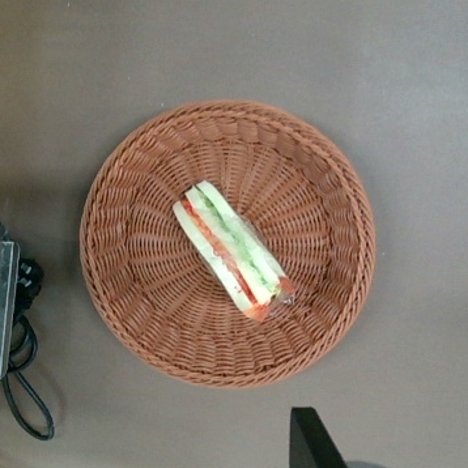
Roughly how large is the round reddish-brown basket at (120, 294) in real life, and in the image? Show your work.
Actual size ≈ 29.2 cm
Opposite edges: (80, 244), (375, 244)
Size in the image = 375 - 80 = 295 px
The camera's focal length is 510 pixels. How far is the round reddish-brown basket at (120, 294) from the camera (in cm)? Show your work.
Distance from the camera = focal length * actual size / size in the image = 510 * 29.2 / 295 = 50.5 cm
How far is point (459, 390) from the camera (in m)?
0.572
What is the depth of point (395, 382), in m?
0.577
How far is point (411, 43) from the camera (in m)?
0.495
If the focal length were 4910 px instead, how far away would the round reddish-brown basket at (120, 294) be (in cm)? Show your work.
Distance from the camera = focal length * actual size / size in the image = 4910 * 29.2 / 295 = 486.0 cm
